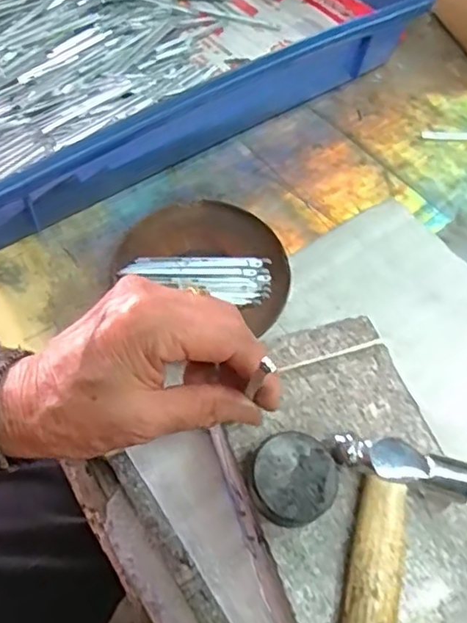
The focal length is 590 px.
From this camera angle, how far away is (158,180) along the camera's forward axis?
450 mm

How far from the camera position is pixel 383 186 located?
1.503 ft

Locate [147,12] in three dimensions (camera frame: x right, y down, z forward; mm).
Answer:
(-80, -280, 513)

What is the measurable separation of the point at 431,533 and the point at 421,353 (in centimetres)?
13.0

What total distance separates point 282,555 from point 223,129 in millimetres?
306

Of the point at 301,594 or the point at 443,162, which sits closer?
the point at 301,594

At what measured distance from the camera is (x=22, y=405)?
0.246 meters

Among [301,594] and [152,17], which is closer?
[301,594]

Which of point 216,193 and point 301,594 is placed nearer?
point 301,594

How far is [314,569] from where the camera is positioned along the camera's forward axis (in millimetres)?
284

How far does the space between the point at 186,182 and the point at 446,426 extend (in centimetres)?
24.6

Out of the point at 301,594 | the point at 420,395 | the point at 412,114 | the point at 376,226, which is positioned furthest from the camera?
the point at 412,114

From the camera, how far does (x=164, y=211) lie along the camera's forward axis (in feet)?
1.367

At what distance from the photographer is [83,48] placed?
1.537ft

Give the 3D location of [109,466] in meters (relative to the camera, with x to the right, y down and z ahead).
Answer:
(-0.073, 0.087, 0.350)

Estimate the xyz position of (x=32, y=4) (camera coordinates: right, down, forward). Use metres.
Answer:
(-0.176, -0.269, 0.473)

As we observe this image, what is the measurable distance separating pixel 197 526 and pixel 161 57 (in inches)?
14.37

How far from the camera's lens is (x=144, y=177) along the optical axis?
442mm

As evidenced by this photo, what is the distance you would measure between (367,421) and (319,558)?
0.224 ft

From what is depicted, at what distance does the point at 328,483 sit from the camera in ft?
0.913

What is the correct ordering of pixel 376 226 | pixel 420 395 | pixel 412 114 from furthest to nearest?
pixel 412 114 > pixel 376 226 > pixel 420 395

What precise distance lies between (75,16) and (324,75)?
22.1 centimetres

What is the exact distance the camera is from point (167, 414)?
257mm
